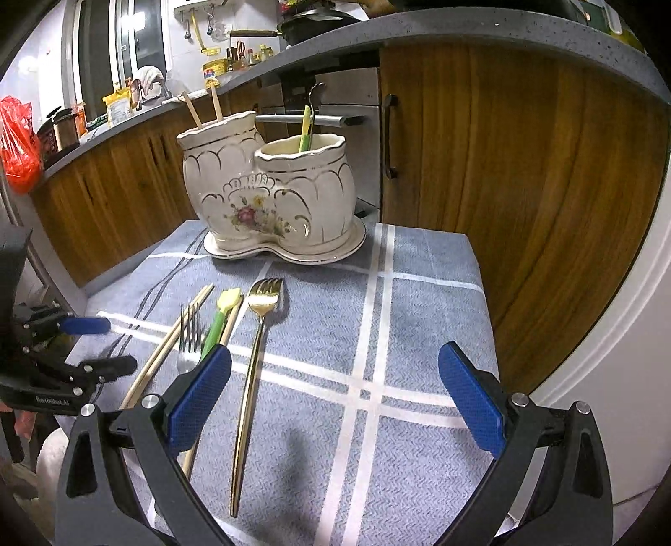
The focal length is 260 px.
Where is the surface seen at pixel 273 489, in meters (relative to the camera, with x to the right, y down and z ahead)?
(-0.035, 0.127, 0.112)

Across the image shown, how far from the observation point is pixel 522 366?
13.20 inches

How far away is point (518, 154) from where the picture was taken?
8.90 inches

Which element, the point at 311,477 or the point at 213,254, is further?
the point at 213,254

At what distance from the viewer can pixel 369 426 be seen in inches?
5.57

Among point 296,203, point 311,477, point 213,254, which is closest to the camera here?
point 311,477

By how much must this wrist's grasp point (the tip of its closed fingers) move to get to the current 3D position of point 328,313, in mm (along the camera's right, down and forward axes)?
(-5, -5, 87)

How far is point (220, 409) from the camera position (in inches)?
6.05

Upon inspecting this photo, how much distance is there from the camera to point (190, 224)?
36.9 cm

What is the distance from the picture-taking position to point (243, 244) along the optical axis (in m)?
0.26

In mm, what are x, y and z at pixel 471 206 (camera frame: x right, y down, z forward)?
(202, -102, 328)

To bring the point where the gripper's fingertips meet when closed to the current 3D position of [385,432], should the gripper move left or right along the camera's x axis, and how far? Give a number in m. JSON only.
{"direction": "right", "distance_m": 0.032}

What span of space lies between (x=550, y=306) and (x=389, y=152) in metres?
0.36

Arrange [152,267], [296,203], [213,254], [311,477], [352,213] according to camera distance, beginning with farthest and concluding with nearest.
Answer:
1. [152,267]
2. [213,254]
3. [352,213]
4. [296,203]
5. [311,477]

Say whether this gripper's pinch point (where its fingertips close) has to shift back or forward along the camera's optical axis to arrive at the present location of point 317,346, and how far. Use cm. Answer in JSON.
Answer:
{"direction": "forward", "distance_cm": 6.3}

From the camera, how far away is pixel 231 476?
11.7 centimetres

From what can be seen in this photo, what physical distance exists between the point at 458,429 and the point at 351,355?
0.10 m

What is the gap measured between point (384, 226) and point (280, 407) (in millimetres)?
229

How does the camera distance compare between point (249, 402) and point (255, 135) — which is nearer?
point (249, 402)

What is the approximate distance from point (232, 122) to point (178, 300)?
0.19 meters

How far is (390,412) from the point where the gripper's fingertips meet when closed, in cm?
6.5

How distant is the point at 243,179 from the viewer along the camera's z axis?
0.681 ft

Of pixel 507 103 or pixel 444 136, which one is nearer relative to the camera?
pixel 507 103

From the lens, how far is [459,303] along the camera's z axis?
209 mm

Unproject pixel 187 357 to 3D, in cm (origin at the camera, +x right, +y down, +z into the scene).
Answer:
(-12.3, 6.9, 18.6)

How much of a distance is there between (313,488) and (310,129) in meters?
0.30

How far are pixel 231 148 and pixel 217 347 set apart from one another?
175mm
